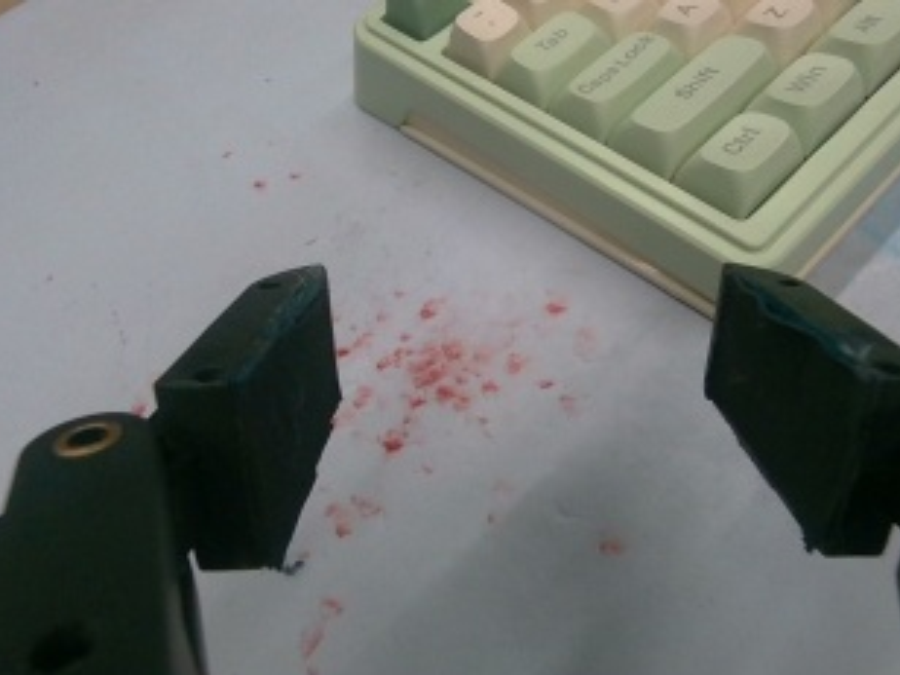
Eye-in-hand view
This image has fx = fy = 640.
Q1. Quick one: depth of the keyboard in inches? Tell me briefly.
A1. About 5.4 inches.

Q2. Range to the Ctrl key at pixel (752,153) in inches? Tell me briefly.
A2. Roughly 5.1 inches from the viewpoint.

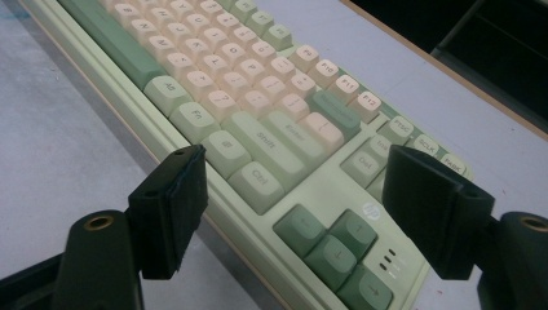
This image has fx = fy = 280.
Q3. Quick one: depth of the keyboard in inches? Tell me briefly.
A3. About 6.5 inches.

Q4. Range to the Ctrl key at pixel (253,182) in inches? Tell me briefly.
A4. Roughly 5.1 inches from the viewpoint.

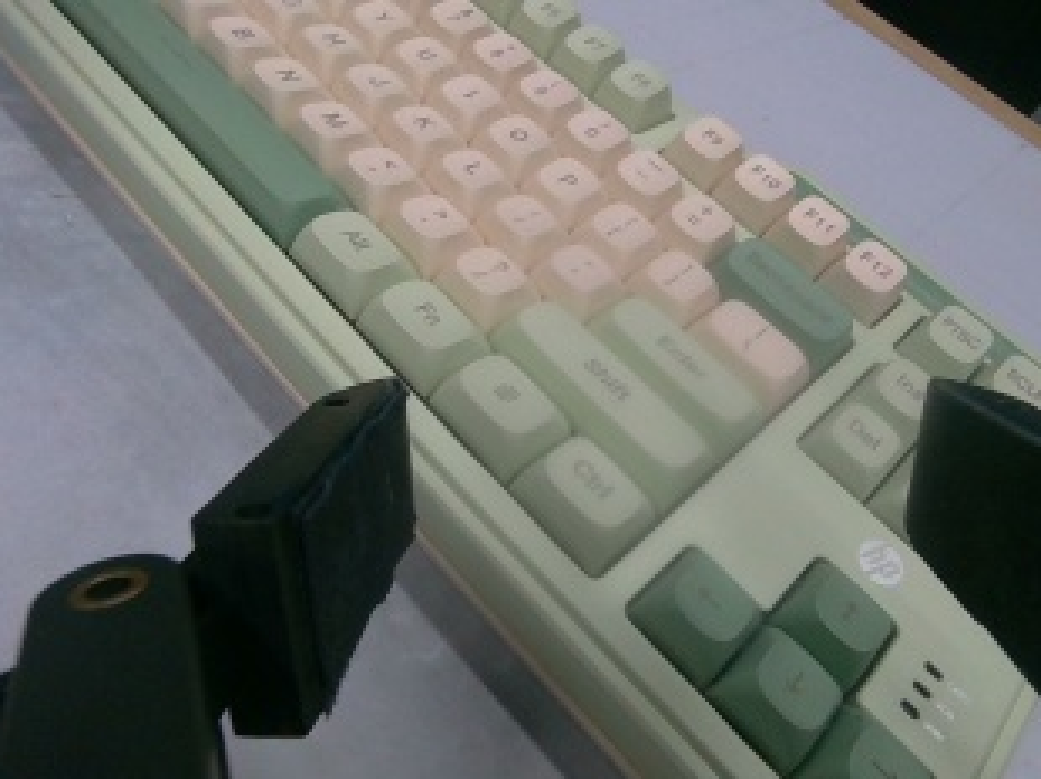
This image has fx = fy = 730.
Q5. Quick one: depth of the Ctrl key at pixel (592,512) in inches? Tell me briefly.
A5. About 5.1 inches.

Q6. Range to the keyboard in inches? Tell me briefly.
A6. Roughly 6.8 inches from the viewpoint.

